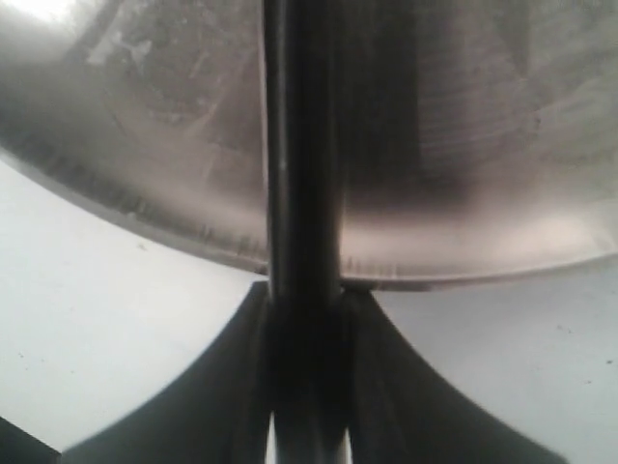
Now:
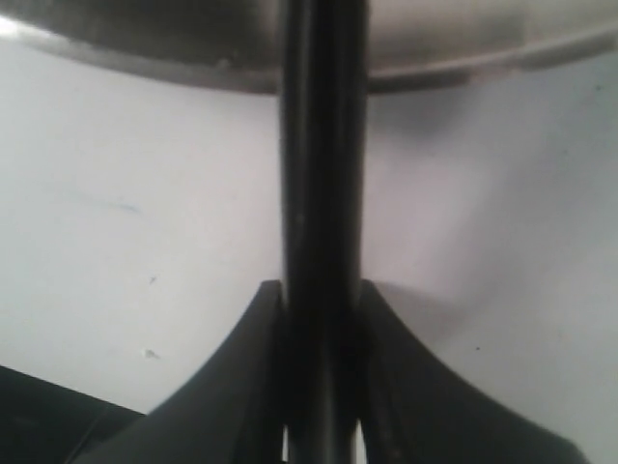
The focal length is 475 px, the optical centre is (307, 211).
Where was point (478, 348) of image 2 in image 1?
out of view
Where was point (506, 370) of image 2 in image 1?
out of view
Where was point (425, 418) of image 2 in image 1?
on the gripper
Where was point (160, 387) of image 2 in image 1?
out of view
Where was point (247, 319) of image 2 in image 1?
on the gripper
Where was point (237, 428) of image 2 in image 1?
on the gripper
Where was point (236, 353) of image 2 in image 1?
on the gripper
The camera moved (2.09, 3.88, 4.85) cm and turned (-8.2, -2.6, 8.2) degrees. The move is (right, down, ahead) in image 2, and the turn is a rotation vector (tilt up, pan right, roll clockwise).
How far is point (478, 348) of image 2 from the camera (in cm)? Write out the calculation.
Match in image 1: out of view, so can't triangulate
Depth by eye ≈ 14.3 cm
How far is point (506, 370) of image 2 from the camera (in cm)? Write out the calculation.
Match in image 1: out of view, so can't triangulate
Depth by eye ≈ 14.7 cm
